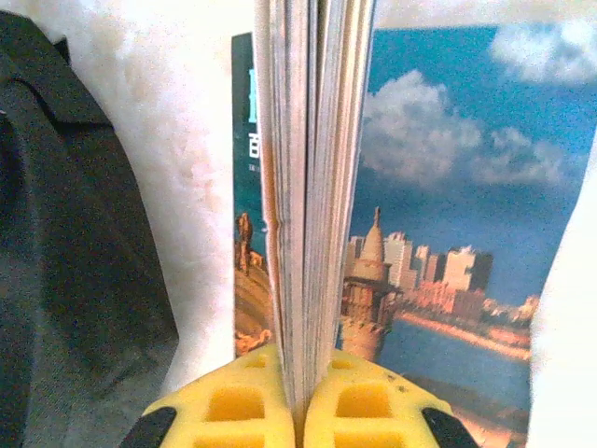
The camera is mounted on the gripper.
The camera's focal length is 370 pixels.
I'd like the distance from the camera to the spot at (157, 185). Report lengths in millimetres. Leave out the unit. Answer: 278
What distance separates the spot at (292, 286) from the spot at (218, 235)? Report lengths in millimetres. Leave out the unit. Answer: 199
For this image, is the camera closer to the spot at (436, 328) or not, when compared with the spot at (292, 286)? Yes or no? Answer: no
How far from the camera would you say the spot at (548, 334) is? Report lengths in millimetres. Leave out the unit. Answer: 177
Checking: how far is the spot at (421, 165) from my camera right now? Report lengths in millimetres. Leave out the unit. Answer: 189
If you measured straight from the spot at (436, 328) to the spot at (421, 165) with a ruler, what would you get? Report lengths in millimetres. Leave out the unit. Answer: 84
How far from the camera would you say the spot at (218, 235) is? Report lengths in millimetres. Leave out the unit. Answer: 255
